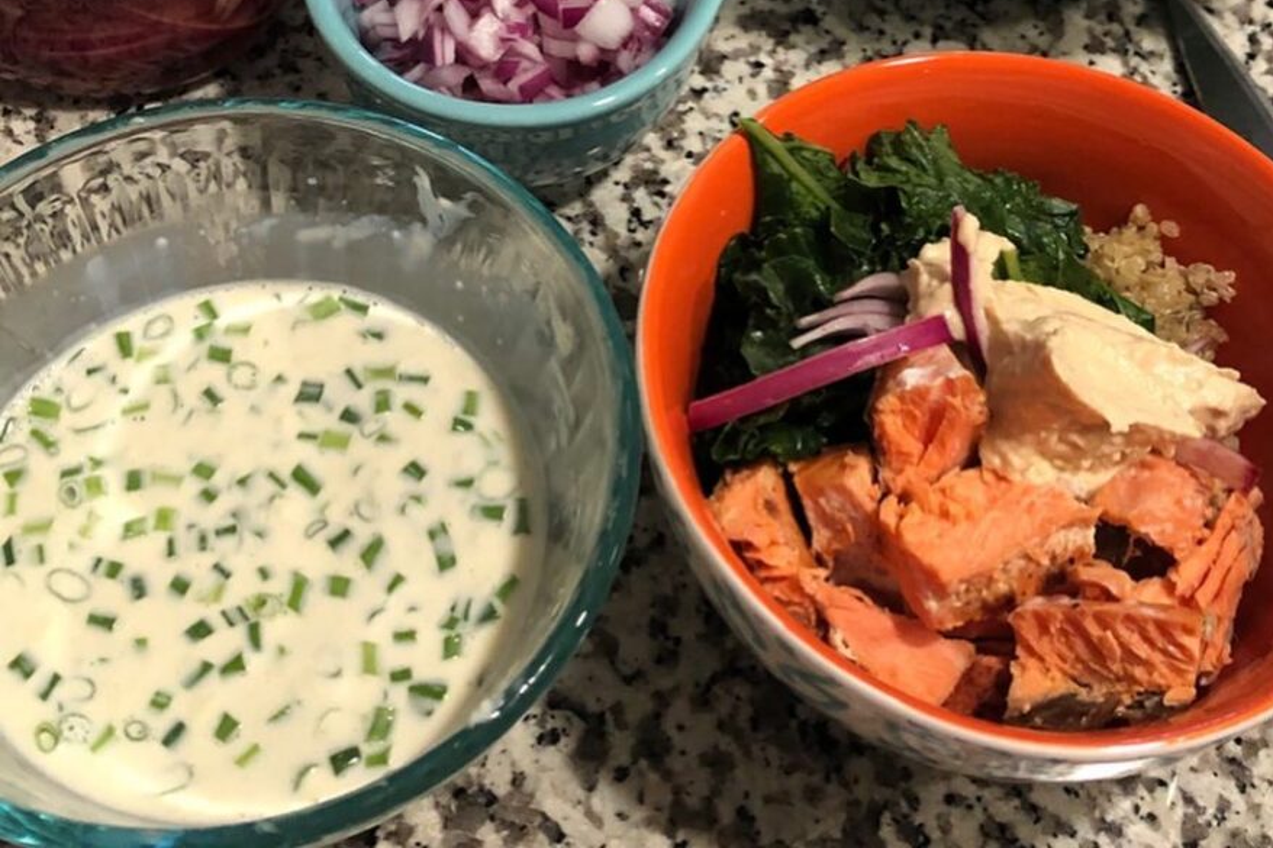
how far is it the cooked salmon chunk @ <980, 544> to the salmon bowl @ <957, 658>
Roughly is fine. Roughly 21 mm in a straight line.
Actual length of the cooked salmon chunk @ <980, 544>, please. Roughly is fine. Approximately 38 mm.
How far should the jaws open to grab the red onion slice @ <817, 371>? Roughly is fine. Maybe 6 mm.
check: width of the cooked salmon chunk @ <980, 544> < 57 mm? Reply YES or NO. YES
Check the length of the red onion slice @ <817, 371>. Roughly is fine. Probably 52 mm.
